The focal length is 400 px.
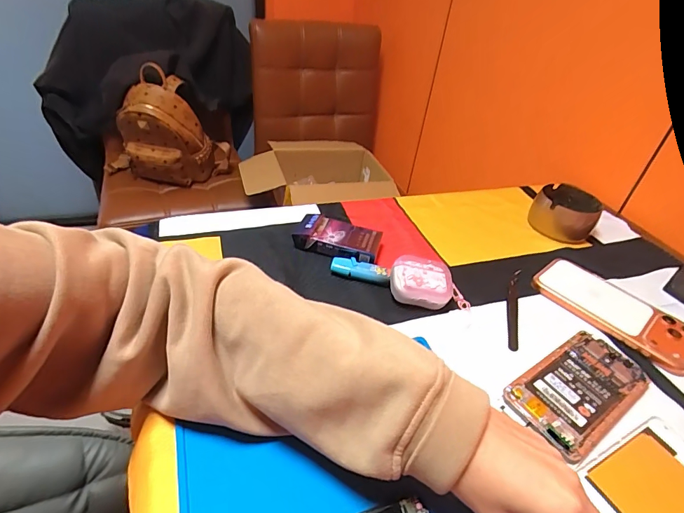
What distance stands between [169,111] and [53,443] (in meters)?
0.84

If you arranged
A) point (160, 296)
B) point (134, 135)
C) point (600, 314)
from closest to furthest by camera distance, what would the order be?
point (160, 296)
point (600, 314)
point (134, 135)

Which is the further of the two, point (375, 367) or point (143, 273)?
point (143, 273)

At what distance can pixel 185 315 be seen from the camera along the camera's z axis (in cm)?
28.2

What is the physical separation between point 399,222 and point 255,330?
322 millimetres

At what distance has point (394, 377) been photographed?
0.24 metres

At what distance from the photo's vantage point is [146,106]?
1.01 meters

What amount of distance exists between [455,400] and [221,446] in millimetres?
176

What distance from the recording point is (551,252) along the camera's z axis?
1.787ft

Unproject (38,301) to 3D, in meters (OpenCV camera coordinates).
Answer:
(-0.171, 0.025, 0.228)

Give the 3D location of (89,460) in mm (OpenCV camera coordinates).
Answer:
(-292, 236, 468)

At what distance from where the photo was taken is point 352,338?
0.876ft

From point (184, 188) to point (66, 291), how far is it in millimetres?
1004

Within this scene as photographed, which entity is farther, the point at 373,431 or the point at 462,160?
the point at 462,160

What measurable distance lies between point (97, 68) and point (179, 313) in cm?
104.7

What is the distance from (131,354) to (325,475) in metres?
0.16

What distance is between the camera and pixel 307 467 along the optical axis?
292mm

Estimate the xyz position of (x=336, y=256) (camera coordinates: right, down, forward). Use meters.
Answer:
(-0.007, 0.000, 0.468)

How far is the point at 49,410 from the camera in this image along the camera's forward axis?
305mm

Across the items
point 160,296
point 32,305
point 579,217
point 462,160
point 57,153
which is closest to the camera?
point 32,305

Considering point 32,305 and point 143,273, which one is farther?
point 143,273

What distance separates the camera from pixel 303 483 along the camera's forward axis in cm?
28.5

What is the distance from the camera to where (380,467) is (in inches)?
9.49
